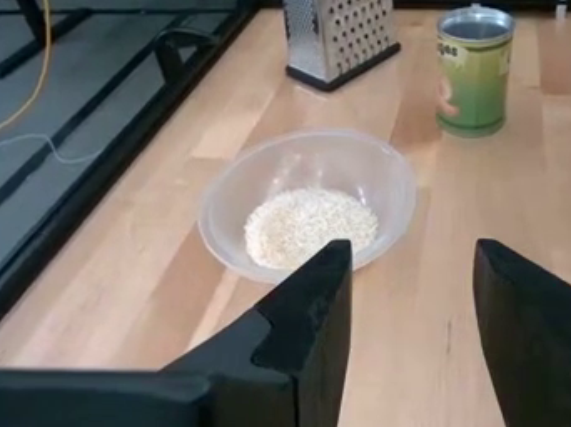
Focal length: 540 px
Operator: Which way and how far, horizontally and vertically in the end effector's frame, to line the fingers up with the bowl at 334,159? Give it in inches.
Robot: Move the gripper 1.3in to the left and 3.7in down.
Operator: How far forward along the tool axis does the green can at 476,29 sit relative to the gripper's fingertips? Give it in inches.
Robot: That'd be 15.7in.
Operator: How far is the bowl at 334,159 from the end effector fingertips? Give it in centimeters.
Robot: It measures 34.4cm.
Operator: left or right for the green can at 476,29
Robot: Looks like right.
